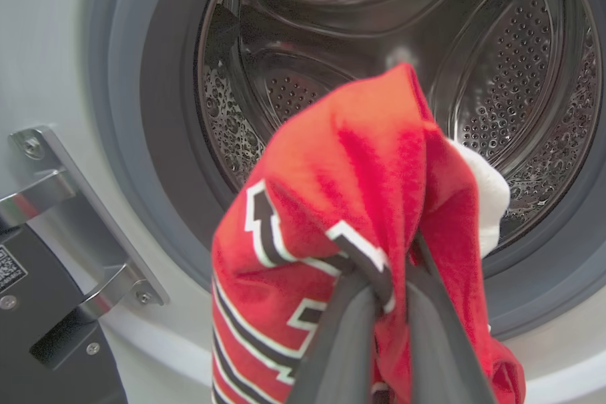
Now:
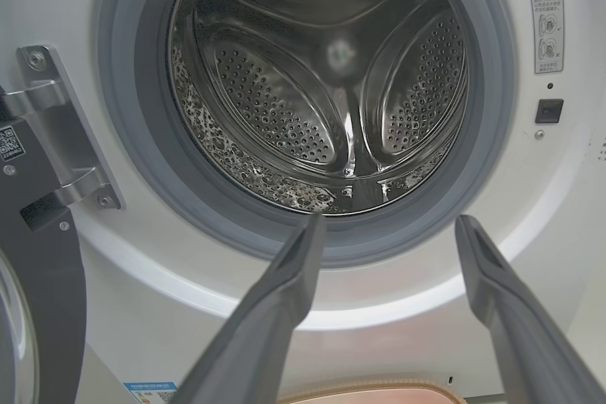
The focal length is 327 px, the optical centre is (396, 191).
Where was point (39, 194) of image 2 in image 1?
[55, 319]
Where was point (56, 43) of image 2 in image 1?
[52, 120]
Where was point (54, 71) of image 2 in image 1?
[54, 158]
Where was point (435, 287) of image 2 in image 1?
[561, 369]
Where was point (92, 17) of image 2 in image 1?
[83, 82]
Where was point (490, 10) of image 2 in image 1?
out of view
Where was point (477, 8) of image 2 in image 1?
out of view
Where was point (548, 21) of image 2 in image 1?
out of view
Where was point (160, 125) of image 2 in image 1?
[196, 201]
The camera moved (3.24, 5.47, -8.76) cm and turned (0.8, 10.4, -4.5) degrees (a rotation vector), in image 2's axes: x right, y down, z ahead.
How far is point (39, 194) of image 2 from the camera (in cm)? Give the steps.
In image 1: (55, 319)
Lens distortion: too large to triangulate
Estimated depth ≈ 21.7 cm
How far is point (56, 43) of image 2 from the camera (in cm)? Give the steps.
In image 1: (52, 120)
Lens distortion: too large to triangulate
Estimated depth ≈ 21.9 cm
